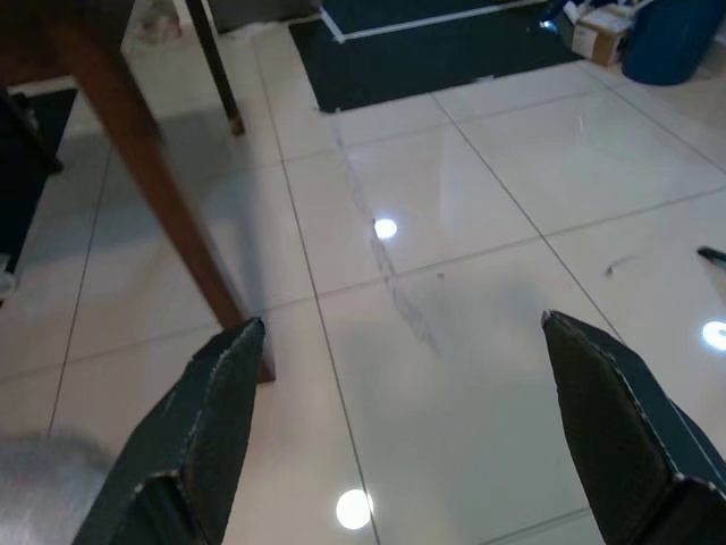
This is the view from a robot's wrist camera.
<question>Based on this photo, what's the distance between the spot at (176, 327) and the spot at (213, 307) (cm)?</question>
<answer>32.7 cm.</answer>
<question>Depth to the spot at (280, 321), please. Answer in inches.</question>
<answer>36.3 in.</answer>
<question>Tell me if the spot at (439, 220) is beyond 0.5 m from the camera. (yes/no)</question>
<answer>Yes.</answer>
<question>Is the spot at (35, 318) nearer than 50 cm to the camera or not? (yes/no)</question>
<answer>No.</answer>
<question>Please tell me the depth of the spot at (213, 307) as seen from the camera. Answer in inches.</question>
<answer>25.8 in.</answer>
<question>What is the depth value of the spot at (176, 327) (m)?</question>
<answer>0.930 m.</answer>
